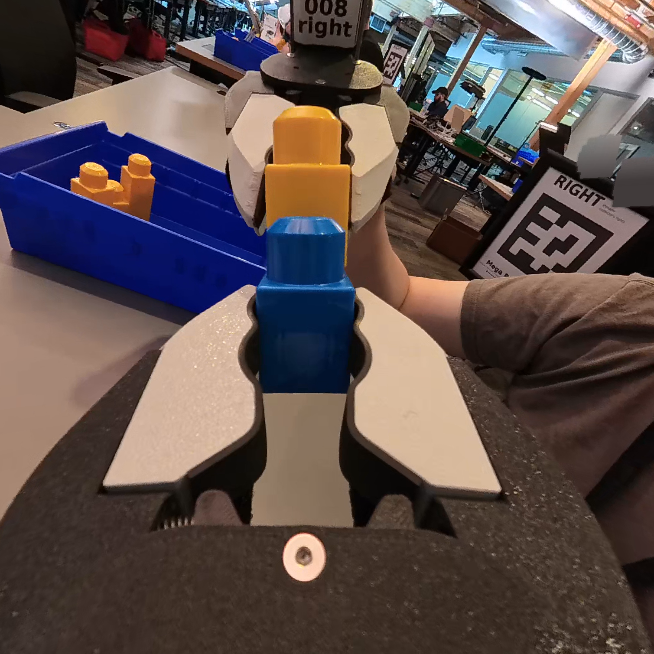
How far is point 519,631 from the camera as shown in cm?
4.6

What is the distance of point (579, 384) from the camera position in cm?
37.5

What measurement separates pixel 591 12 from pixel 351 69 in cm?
680.4

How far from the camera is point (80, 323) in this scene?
33.4 centimetres

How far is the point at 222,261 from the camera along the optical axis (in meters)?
0.355

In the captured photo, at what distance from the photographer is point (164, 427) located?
2.81 inches

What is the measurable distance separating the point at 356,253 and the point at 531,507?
0.337m

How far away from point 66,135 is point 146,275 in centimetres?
20.5

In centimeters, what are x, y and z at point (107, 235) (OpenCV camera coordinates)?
(-22.5, -9.4, 34.0)

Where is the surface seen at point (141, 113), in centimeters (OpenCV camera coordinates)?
(-50.3, -57.7, 88.9)

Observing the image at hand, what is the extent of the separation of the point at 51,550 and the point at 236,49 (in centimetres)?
208.2

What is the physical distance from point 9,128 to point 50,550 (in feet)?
2.519

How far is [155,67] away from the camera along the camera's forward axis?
396.3 centimetres

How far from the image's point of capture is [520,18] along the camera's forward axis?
4.924 metres

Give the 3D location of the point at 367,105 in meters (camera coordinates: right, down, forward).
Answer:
(0.021, -0.121, 0.186)

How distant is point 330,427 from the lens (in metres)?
0.381

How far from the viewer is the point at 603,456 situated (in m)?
0.349

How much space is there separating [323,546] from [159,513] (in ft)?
0.092
